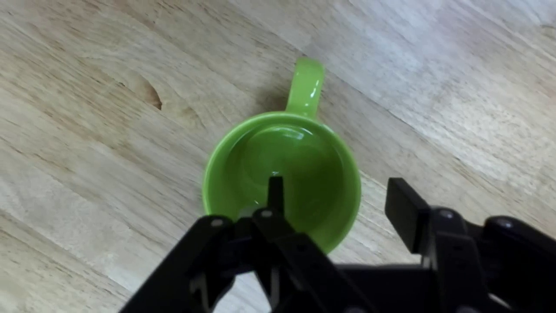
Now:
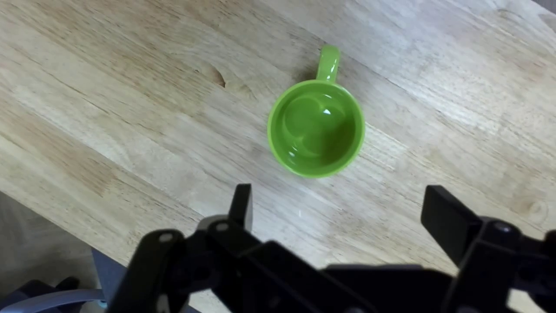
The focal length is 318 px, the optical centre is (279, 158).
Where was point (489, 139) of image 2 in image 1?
[524, 200]
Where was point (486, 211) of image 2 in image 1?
hidden
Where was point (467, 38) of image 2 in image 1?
[498, 62]
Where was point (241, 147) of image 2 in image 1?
[181, 194]
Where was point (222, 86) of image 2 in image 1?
[157, 107]
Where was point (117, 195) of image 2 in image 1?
[0, 254]
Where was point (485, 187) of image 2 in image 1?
hidden
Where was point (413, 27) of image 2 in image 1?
[427, 42]
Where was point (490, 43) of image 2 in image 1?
[530, 70]
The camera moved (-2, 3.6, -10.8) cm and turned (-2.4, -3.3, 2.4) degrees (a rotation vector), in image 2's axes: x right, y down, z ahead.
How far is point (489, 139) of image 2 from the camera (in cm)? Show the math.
In image 1: (524, 200)
Lens distortion: small
Without the rotation = (524, 200) rotated by (2.4, 3.3, -2.4) degrees = (555, 177)
Disparity in x = 555 - 489 = 66 px
Pixels from centre = 555 - 279 = 276 px
Depth = (focal length * move right - pixels from centre * move ahead) / disparity = (318 * (-2) - 276 * (-10.8)) / 66 = (-636 - (-2980.8)) / 66 = 2344.8 / 66 = 35.5 cm
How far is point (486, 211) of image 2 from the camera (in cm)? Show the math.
In image 1: hidden, so can't triangulate
Depth by eye ~ 36.9 cm
